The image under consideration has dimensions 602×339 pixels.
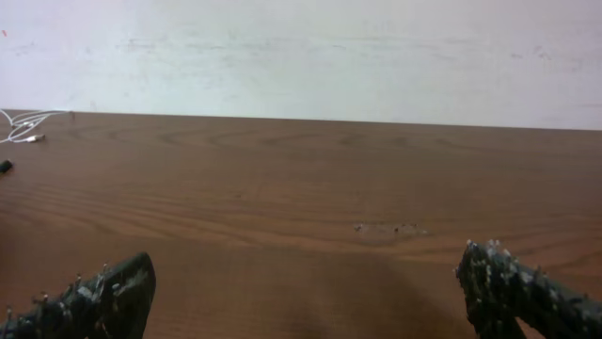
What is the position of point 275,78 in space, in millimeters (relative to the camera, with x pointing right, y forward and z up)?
(-44, 585, 171)

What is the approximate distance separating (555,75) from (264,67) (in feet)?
1.668

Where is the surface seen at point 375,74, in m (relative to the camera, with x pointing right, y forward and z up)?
(0.142, 0.556, 0.170)

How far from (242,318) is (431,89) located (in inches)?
19.57

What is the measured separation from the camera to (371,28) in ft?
1.703

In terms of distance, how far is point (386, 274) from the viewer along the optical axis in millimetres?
296

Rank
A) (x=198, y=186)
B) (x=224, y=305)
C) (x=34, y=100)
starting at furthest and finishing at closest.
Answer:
(x=34, y=100) > (x=198, y=186) > (x=224, y=305)

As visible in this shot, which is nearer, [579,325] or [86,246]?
[579,325]

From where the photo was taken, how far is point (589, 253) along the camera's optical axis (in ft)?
1.025

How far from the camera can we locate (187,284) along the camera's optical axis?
29.0cm

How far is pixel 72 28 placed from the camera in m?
0.591

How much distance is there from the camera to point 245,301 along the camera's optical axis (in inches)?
10.79

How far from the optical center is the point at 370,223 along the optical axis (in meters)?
0.358

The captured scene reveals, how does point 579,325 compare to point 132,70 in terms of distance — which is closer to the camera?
point 579,325

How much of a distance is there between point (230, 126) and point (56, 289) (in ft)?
1.246

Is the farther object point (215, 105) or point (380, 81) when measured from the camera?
point (215, 105)

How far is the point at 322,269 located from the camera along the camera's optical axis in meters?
0.302

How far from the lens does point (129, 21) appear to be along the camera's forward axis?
568mm

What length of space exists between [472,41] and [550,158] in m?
0.225

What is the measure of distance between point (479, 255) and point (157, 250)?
0.321m

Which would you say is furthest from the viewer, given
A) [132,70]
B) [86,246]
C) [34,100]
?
[34,100]

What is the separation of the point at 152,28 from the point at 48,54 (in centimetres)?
25.0

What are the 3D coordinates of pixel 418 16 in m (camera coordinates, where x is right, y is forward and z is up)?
(0.199, 0.501, 0.251)
